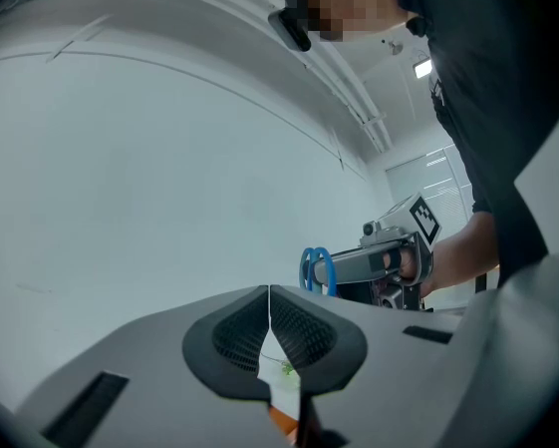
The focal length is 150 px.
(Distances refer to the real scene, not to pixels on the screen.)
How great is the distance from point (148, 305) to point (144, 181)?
409 mm

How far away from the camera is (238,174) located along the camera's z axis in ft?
2.188

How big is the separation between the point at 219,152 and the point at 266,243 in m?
0.482

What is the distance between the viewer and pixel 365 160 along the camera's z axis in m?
2.884

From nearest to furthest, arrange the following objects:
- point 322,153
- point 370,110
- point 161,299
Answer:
point 161,299
point 322,153
point 370,110

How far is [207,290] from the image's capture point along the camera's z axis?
47.5 centimetres

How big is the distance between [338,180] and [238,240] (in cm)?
130.1

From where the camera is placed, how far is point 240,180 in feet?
2.197

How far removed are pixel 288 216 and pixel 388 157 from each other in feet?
10.141

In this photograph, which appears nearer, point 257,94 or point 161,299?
point 161,299

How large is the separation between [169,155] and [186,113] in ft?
0.848

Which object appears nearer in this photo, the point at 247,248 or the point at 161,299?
the point at 161,299

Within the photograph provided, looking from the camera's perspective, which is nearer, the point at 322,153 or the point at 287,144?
the point at 287,144

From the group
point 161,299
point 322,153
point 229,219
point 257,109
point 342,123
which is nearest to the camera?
point 161,299

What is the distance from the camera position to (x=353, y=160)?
2.174 metres

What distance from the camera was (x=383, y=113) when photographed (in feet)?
5.429

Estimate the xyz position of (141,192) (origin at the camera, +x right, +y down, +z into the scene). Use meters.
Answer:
(-0.456, -0.102, 0.381)

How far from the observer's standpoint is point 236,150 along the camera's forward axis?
687 mm

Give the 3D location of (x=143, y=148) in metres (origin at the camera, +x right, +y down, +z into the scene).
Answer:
(-0.496, -0.275, 0.392)

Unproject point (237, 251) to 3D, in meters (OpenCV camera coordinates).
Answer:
(-0.168, 0.114, 0.589)

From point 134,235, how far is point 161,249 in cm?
10.0

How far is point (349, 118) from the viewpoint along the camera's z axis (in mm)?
2349

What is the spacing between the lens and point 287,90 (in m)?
1.264
